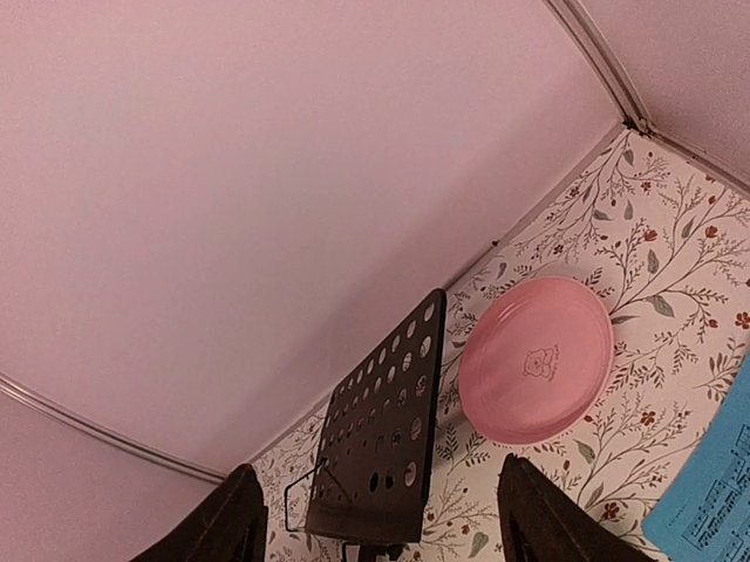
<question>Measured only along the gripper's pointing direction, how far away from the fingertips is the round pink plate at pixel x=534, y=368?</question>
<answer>27.2 cm</answer>
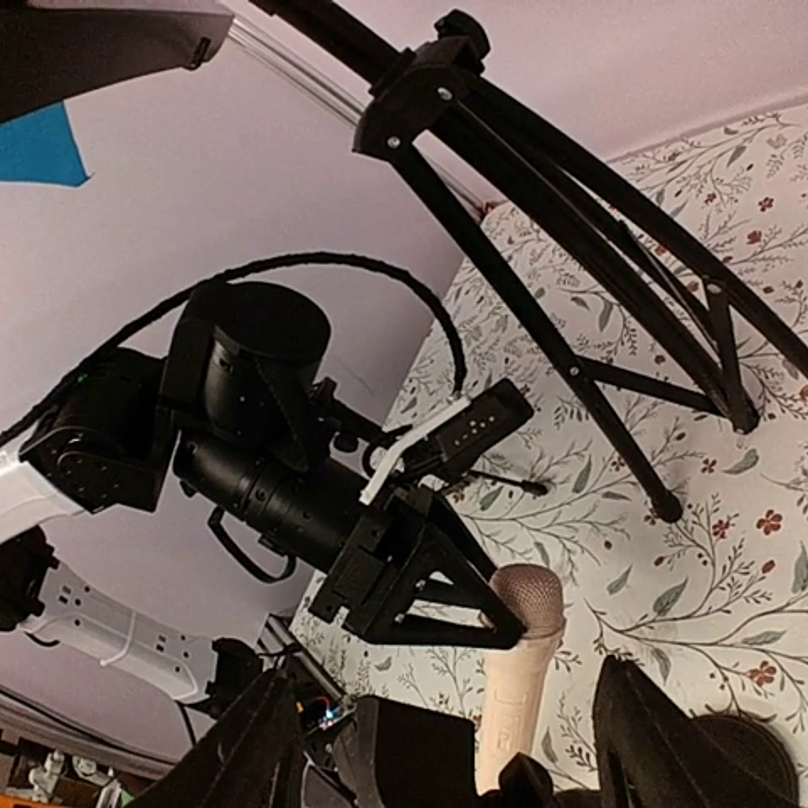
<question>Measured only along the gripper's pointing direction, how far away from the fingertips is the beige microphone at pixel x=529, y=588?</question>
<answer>16.0 cm</answer>
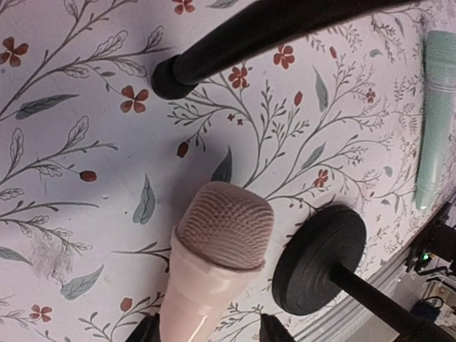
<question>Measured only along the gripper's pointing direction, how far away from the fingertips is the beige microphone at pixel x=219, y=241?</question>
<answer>3.1 cm</answer>
